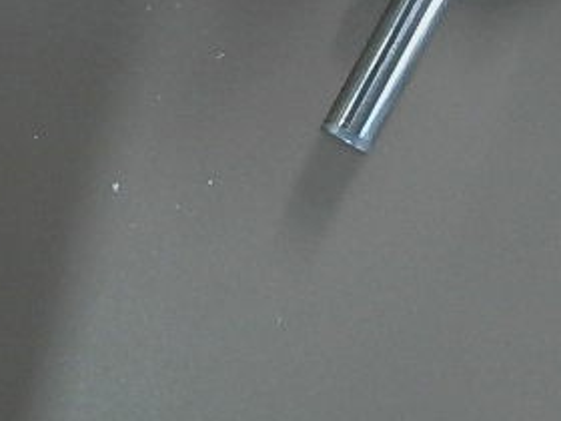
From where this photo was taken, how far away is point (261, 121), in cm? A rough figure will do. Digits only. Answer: 36
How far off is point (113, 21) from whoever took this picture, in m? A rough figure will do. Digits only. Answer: 0.35
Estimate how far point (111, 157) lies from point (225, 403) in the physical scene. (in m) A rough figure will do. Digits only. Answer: 0.11
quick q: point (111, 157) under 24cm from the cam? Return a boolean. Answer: false
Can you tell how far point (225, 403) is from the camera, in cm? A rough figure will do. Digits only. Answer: 38
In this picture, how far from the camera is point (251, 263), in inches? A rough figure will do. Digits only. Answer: 15
